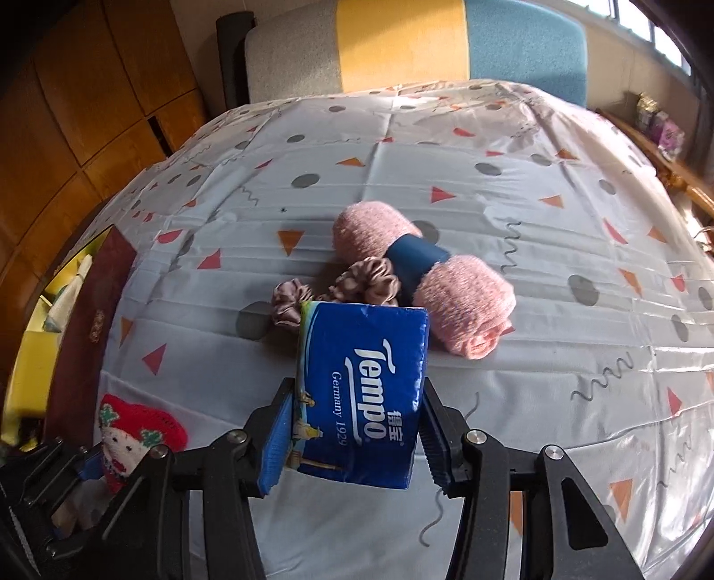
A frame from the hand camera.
The blue tissue pack is roughly 4.7 cm across.
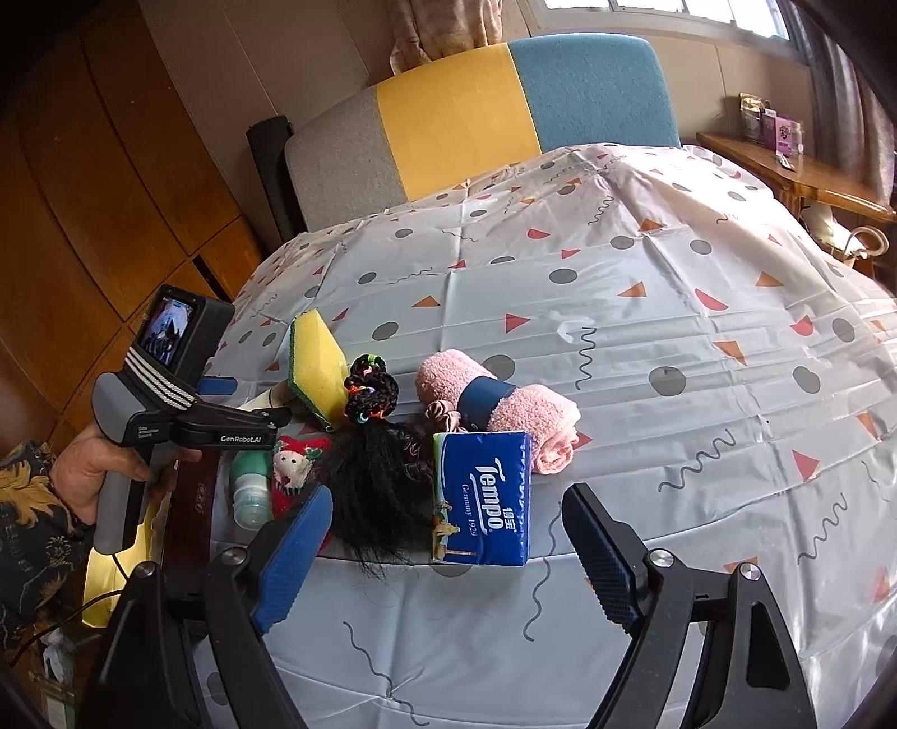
The blue Tempo tissue pack is roughly 5.1 cm across.
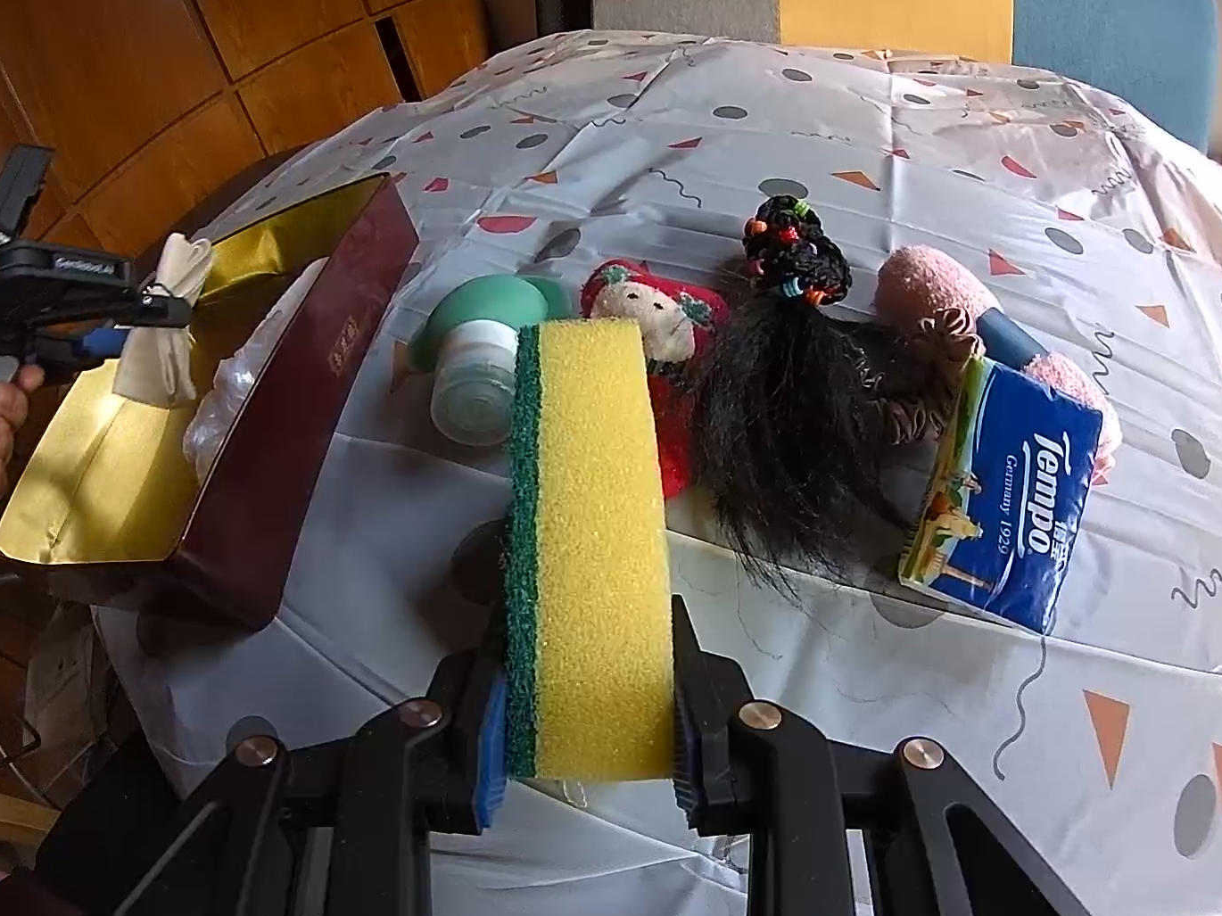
The yellow-green sponge is roughly 2.8 cm across.
